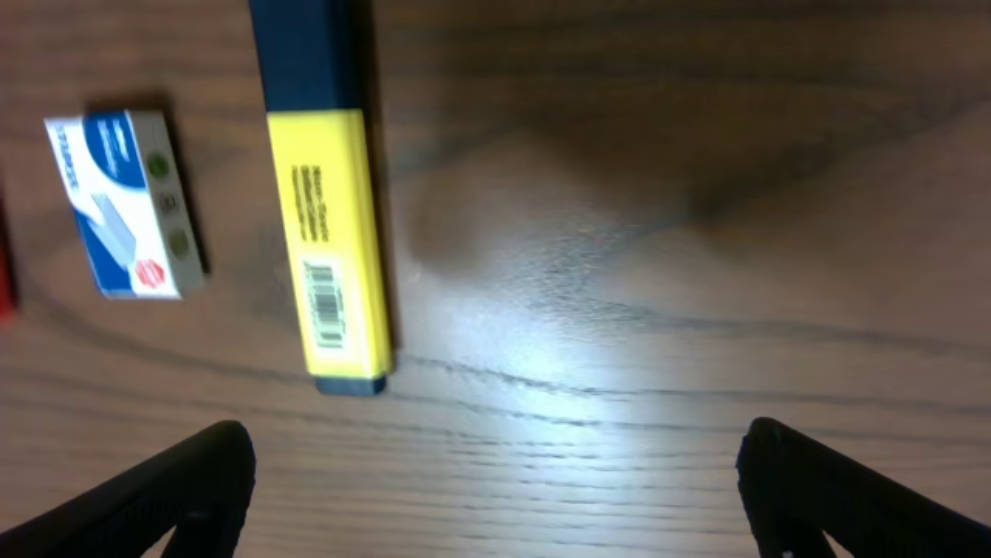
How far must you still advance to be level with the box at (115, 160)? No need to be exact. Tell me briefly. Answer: Depth-wise, along the approach, the box at (115, 160) lies in front of the fingers by 3in.
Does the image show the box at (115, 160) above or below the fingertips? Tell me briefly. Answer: In the image, the box at (115, 160) is above the fingertips.
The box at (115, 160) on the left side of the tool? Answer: yes
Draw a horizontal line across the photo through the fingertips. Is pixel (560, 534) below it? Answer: Yes.
